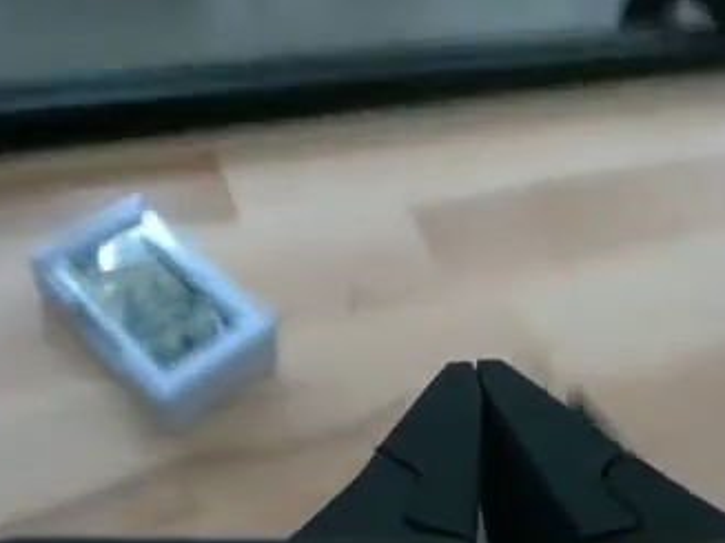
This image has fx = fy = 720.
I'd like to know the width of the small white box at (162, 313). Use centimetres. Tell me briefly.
To fit around the small white box at (162, 313), the fingers should spread 3.6 cm.
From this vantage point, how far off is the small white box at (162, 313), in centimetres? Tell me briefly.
The range from the camera to the small white box at (162, 313) is 18.3 cm.
